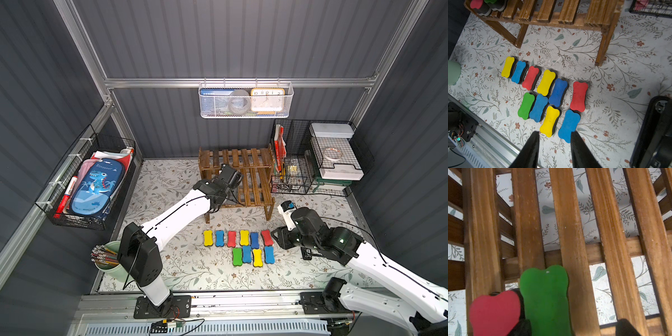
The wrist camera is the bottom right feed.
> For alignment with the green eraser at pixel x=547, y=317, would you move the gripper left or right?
For alignment with the green eraser at pixel x=547, y=317, the direction of travel is left.
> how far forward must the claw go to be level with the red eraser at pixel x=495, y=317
Along the gripper's pointing direction, the red eraser at pixel x=495, y=317 lies ahead of the fingertips by 0.8cm.
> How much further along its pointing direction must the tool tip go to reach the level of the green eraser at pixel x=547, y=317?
The axial distance from the jaws to the green eraser at pixel x=547, y=317 is 0.8cm.
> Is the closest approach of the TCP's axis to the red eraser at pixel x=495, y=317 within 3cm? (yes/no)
No
